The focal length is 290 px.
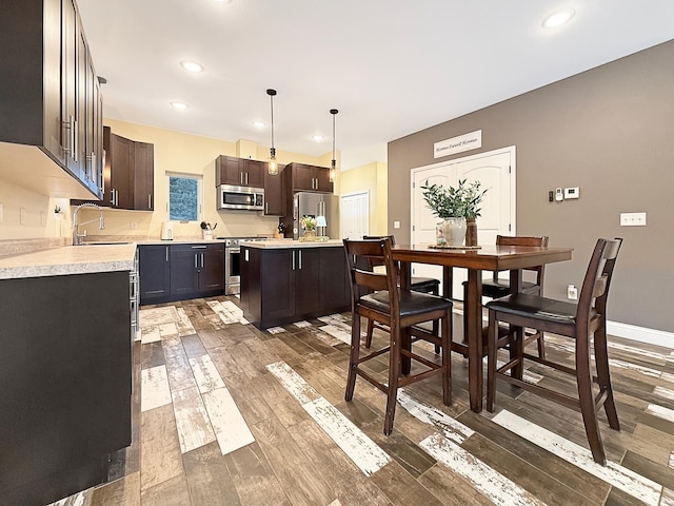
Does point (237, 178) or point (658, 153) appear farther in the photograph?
point (237, 178)

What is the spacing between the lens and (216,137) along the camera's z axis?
5.31 m

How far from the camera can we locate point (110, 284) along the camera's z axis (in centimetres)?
120

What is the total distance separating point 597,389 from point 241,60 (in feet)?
12.4

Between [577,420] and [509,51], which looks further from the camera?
[509,51]

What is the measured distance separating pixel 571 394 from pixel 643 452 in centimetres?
48

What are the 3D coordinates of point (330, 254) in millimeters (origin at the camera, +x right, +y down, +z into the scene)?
(-82, 19, 3516)

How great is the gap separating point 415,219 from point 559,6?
3086 mm

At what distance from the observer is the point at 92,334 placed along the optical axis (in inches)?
46.1

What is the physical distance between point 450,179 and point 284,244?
9.28 ft

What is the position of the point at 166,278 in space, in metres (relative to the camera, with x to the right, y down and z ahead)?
(-2.52, 0.38, 4.37)

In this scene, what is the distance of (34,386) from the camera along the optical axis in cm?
107

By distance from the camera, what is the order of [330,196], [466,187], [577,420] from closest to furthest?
[577,420], [466,187], [330,196]

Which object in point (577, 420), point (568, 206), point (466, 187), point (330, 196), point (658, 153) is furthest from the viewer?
point (330, 196)

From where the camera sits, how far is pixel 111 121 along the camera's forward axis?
4461 millimetres

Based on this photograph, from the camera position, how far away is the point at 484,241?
4211 mm

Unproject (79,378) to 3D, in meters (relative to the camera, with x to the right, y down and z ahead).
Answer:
(-1.01, 0.49, 1.15)

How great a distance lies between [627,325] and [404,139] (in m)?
3.91

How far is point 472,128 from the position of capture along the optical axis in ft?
13.8

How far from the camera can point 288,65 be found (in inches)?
121

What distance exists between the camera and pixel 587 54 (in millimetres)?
2873

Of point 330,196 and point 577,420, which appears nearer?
point 577,420

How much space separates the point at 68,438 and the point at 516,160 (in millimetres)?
4633
